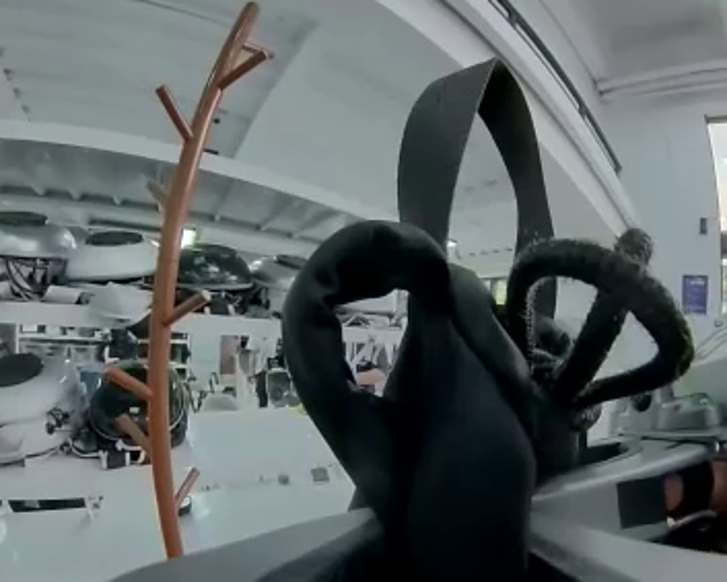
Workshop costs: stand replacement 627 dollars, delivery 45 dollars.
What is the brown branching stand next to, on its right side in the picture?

Black fabric loops and straps

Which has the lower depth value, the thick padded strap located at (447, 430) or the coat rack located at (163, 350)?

thick padded strap

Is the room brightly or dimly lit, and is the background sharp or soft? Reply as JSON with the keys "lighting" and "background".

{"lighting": "bright", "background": "soft"}

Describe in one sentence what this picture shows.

A brown branching stand and a bundle of black straps or fabric loops are seen close up in a bright white workshop-like room, with shelves of rounded equipment behind them.

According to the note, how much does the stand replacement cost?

627 dollars

